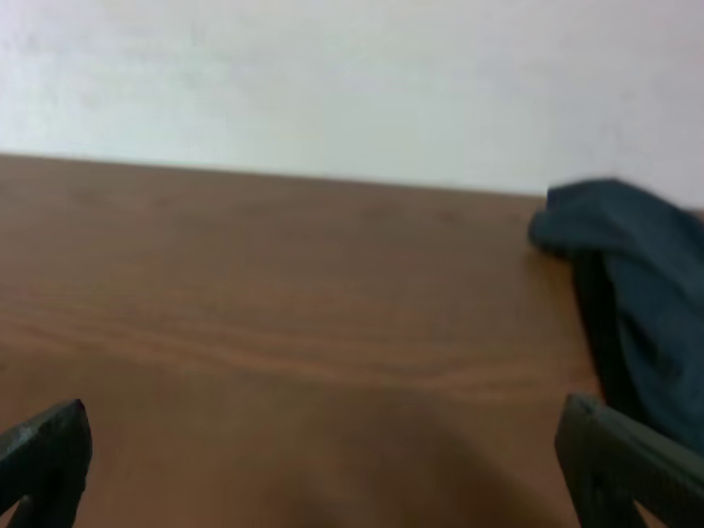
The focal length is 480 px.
[request] tool tip to the navy cloth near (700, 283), distance please
1) 25.7 centimetres
2) 41.4 centimetres
[reply] 2)
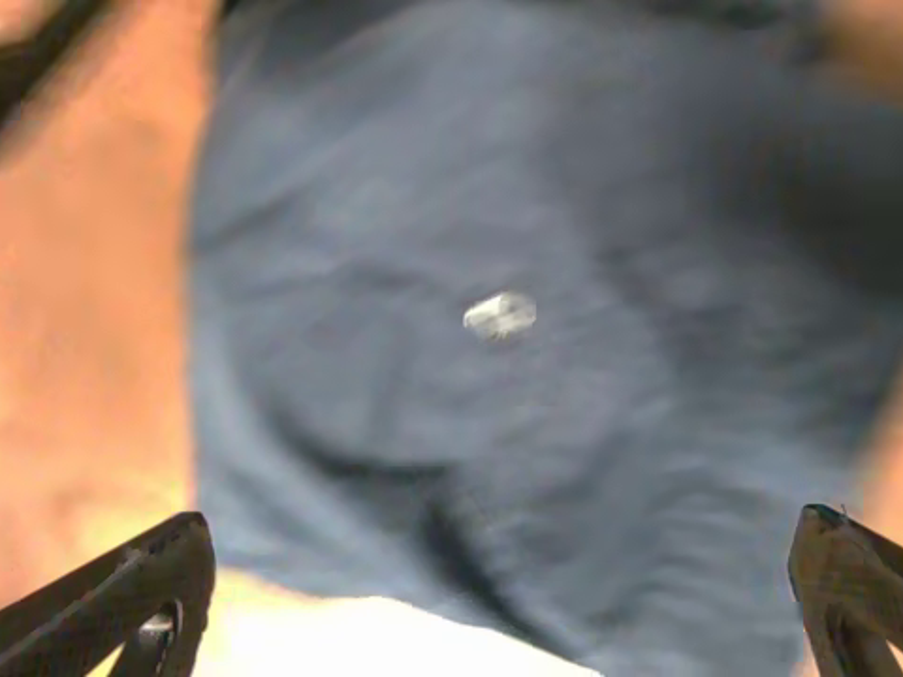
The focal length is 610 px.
[request] tool tip to the navy cloth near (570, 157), distance please
1) 9.3 centimetres
2) 17.5 centimetres
[reply] 2)
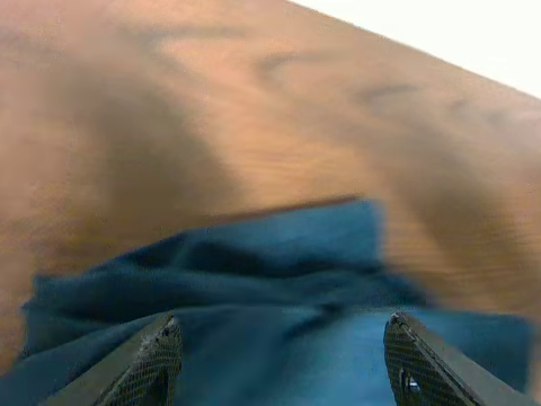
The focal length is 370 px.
[request] tool tip to the navy cloth near (275, 285), distance please
1) 3.6 centimetres
2) 7.0 centimetres
3) 13.6 centimetres
4) 1.9 centimetres
[reply] 3)
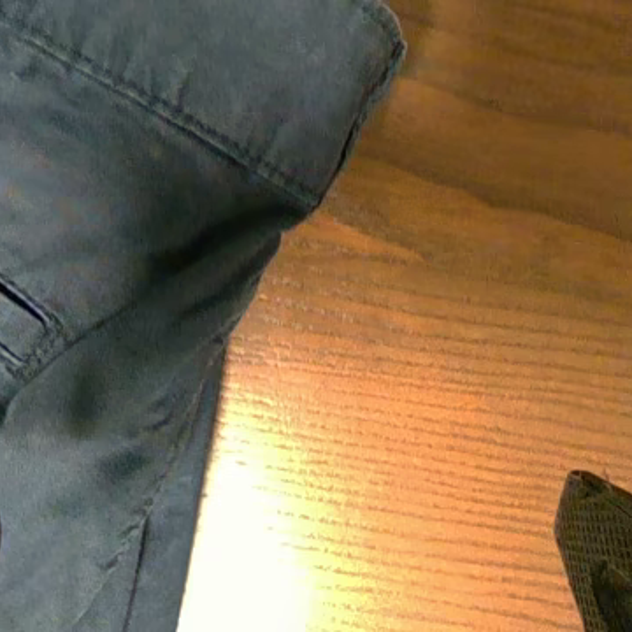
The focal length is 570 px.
[request] tool tip to the navy cloth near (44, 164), distance please
1) 11.5 centimetres
2) 4.8 centimetres
3) 7.4 centimetres
4) 3.1 centimetres
[reply] 1)
